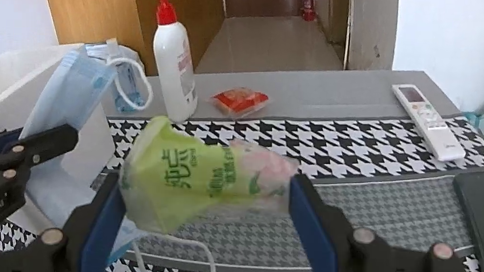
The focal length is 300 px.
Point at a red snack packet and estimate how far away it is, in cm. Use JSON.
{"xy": [237, 102], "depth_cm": 43.5}
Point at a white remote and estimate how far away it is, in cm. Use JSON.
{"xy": [443, 143], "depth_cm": 28.4}
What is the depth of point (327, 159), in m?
0.33
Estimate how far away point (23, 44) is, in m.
1.34
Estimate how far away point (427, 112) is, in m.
0.34
